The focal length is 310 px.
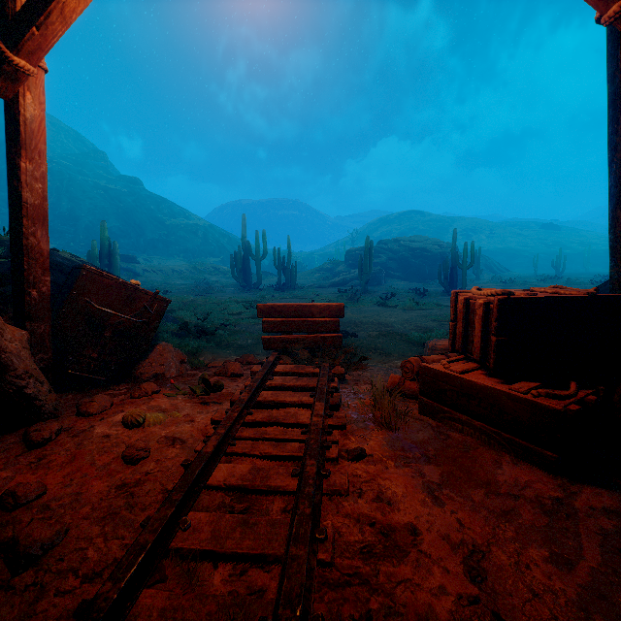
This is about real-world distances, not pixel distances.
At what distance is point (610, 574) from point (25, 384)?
3835mm

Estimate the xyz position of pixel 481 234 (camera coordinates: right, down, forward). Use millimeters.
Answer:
(43849, -19502, 79500)

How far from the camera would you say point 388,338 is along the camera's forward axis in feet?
25.3

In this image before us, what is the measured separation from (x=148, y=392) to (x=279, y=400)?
1.40 meters

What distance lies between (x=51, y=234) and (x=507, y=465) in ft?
169

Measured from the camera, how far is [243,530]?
1.59 metres

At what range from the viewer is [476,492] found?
1834 millimetres

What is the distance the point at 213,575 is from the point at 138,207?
199ft

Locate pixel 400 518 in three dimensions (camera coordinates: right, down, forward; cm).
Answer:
(48, 112, 167)

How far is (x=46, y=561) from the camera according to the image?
1432 mm

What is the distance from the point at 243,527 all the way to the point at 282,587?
1.49 feet

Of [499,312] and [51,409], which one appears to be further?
[51,409]

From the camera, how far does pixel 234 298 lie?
51.0 ft

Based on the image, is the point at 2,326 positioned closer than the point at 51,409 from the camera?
Yes

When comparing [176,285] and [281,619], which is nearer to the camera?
[281,619]

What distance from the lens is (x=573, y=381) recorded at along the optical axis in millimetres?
2191

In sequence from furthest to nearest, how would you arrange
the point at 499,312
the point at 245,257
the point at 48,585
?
the point at 245,257 → the point at 499,312 → the point at 48,585

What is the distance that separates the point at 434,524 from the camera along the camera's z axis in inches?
64.7

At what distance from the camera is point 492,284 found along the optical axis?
25.8 metres

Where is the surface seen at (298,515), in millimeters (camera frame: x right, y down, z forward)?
(-61, 1030, 1559)

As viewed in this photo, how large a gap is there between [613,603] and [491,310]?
164cm

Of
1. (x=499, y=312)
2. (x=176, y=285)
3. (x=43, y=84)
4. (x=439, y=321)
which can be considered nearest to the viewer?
(x=499, y=312)

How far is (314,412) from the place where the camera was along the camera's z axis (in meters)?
2.60
